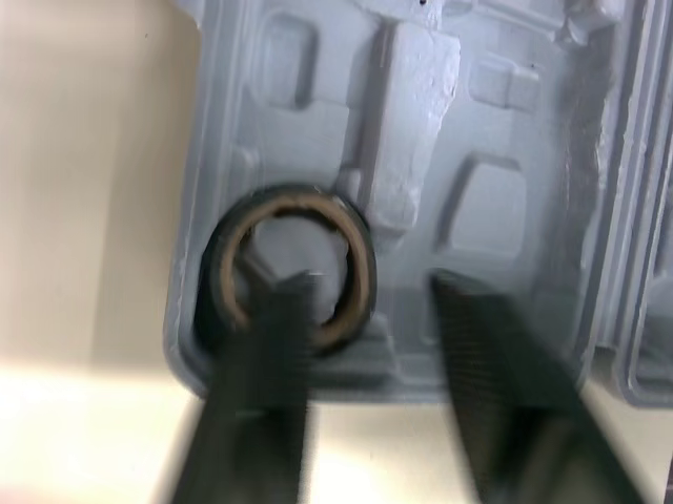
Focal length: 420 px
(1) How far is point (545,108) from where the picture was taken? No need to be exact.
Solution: 5 in
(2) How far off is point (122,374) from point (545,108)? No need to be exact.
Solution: 6 in
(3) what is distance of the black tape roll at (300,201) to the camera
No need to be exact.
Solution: 4 in
